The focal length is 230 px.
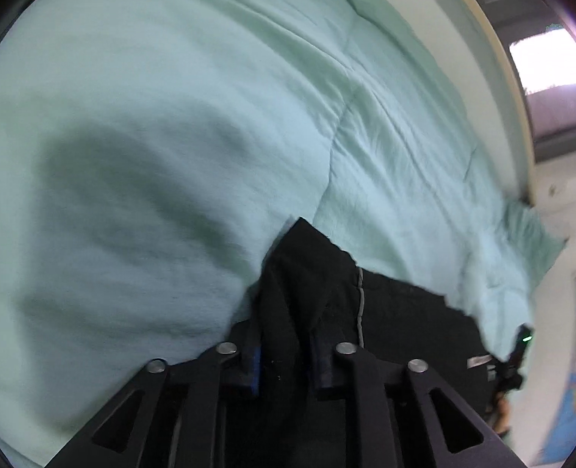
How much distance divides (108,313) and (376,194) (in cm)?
18.5

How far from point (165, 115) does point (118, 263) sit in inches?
2.67

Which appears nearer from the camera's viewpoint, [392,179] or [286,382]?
[286,382]

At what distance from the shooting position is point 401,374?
0.225ft

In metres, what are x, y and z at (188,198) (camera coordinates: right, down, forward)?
(-0.043, -0.015, 0.095)

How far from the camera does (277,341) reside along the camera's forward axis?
0.095m

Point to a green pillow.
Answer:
(530,233)

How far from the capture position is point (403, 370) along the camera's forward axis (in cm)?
6.9

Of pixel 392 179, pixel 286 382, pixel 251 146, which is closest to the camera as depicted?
pixel 286 382

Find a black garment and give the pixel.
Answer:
(398, 324)

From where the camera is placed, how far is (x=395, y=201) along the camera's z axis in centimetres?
18.5

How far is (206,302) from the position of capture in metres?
0.097

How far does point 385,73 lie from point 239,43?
0.178m

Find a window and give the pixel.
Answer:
[549, 66]

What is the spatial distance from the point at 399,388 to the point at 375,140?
0.596 ft

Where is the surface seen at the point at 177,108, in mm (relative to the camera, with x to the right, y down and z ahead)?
(-52, -59, 89)

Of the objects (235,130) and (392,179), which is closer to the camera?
(235,130)

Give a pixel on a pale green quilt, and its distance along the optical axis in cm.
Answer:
(178, 135), 9.1 cm

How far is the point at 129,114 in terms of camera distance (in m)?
0.076

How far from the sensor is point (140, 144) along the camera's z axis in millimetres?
81

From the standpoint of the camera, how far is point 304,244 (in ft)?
0.415
